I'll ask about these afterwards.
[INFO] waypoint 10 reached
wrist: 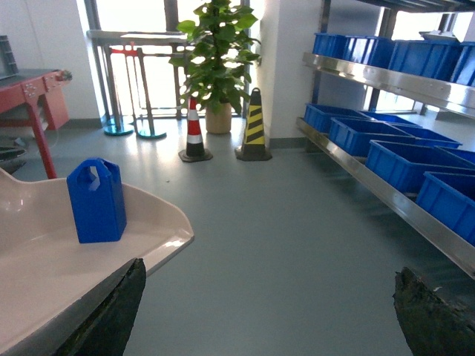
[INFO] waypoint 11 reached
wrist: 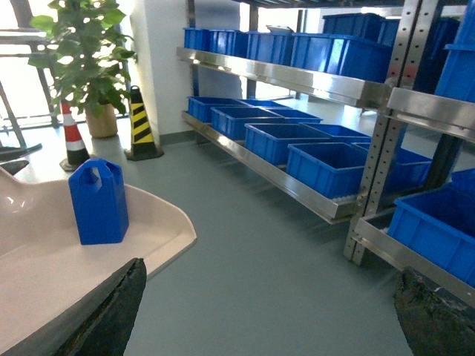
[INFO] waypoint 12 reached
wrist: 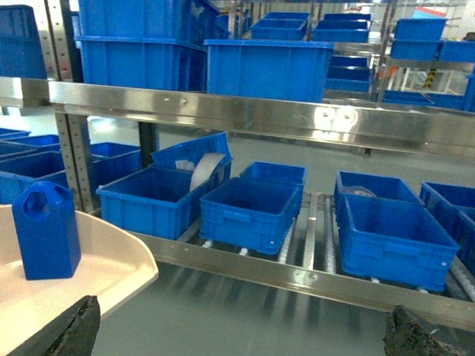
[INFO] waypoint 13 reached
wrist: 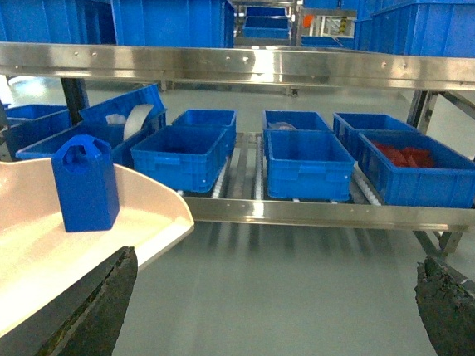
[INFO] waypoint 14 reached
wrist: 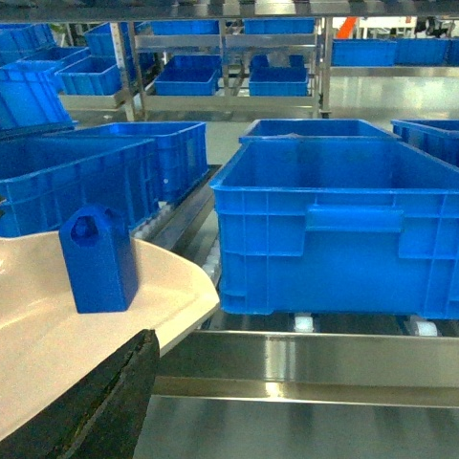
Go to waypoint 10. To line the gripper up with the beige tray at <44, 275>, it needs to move 206 millimetres to the left.
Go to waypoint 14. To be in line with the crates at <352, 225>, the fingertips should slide 74 millimetres to the right.
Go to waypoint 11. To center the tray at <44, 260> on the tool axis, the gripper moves 215 millimetres to the left and 147 millimetres down.
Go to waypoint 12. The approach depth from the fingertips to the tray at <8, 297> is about 143 millimetres.
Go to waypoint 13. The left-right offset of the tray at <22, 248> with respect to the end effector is 212 millimetres to the left.
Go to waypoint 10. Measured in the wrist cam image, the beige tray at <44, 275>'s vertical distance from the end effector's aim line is 150 millimetres down.
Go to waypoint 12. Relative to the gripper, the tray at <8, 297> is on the left.
